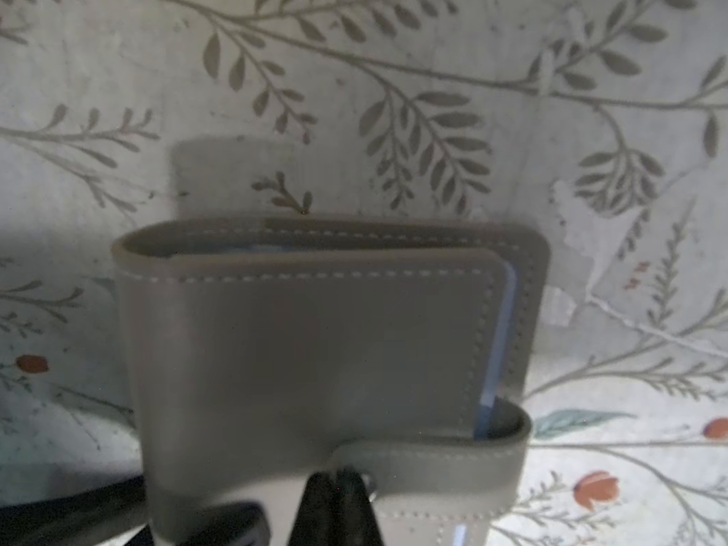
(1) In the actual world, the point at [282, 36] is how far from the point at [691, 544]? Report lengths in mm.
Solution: Looks like 159 mm.
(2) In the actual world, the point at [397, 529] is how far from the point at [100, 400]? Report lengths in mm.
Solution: Looks like 78 mm.
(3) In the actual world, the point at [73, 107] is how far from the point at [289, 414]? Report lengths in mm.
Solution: Looks like 71 mm.
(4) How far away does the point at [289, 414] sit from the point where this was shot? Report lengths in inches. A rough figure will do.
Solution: It's roughly 4 in from the lens.
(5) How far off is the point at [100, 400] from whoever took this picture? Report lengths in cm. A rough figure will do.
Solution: I'd say 12 cm.
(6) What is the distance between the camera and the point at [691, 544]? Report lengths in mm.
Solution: 135 mm from the camera.
